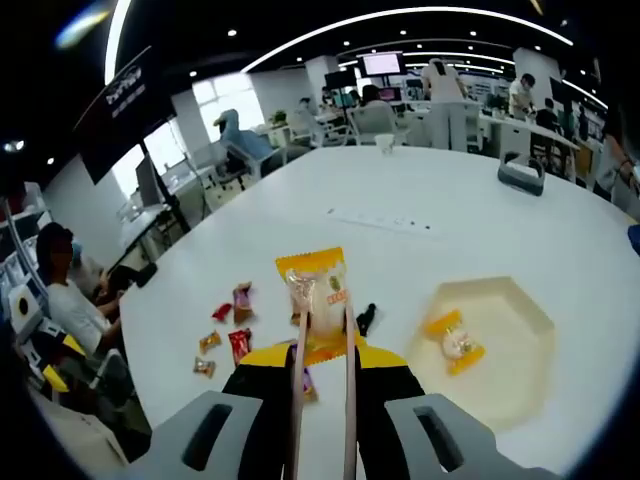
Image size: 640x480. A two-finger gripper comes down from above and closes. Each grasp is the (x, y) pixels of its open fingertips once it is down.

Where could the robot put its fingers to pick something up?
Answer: [[227, 307], [261, 299]]

